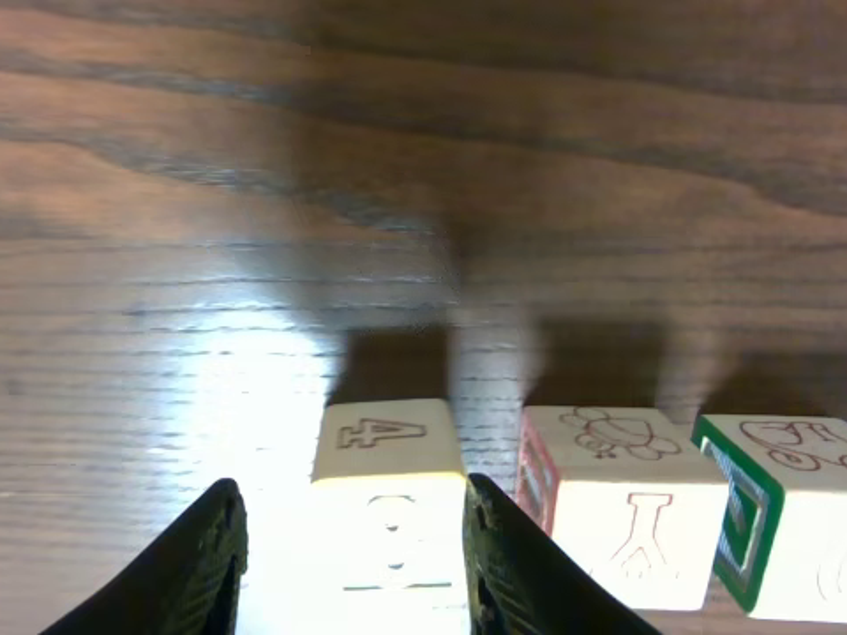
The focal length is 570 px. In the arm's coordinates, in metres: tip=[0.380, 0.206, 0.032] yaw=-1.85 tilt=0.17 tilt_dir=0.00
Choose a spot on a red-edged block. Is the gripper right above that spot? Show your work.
Red-edged block: pixel (622, 485)
Spot straight below the gripper: (344, 488)
Offset right in the picture ~ 0.050 m
Offset up in the picture ~ 0.002 m
Picture right, in the arm's axes = (cos(yaw), sin(yaw)) = (cos(-1.85), sin(-1.85)) = (-0.276, -0.961)
Picture up, in the arm's axes = (-sin(yaw), cos(yaw)) = (0.961, -0.276)
Move = offset right * picture right + offset up * picture up = 0.050 * (-0.276, -0.961) + 0.002 * (0.961, -0.276) = (-0.012, -0.049) m
New position = tip + move = (0.380, 0.206) + (-0.012, -0.049) = (0.368, 0.157) m
Length of the move = sqrt((-0.012)**2 + (-0.049)**2) = 0.050 m
Lined up (within 0.02 m)? 0.050 >= 0.02, so no
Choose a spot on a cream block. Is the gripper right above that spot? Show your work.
Cream block: pixel (389, 448)
Spot straight below the gripper: (344, 488)
Offset right in the picture ~ 0.008 m
Offset up in the picture ~ 0.003 m
Picture right, in the arm's axes = (cos(yaw), sin(yaw)) = (cos(-1.85), sin(-1.85)) = (-0.276, -0.961)
Picture up, in the arm's axes = (-sin(yaw), cos(yaw)) = (0.961, -0.276)
Move = offset right * picture right + offset up * picture up = 0.008 * (-0.276, -0.961) + 0.003 * (0.961, -0.276) = (0.001, -0.009) m
New position = tip + move = (0.380, 0.206) + (0.001, -0.009) = (0.381, 0.197) m
Length of the move = sqrt(0.001**2 + (-0.009)**2) = 0.009 m
Lined up (within 0.02 m)? 0.009 < 0.02, so yes
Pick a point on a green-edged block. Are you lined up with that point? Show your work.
Green-edged block: pixel (805, 503)
Spot straight below the gripper: (344, 488)
Offset right in the picture ~ 0.082 m
Offset up in the picture ~ 0.000 m
Picture right, in the arm's axes = (cos(yaw), sin(yaw)) = (cos(-1.85), sin(-1.85)) = (-0.276, -0.961)
Picture up, in the arm's axes = (-sin(yaw), cos(yaw)) = (0.961, -0.276)
Move = offset right * picture right + offset up * picture up = 0.082 * (-0.276, -0.961) + 0.000 * (0.961, -0.276) = (-0.023, -0.079) m
New position = tip + move = (0.380, 0.206) + (-0.023, -0.079) = (0.357, 0.127) m
Length of the move = sqrt((-0.023)**2 + (-0.079)**2) = 0.082 m
Lined up (within 0.02 m)? 0.082 >= 0.02, so no
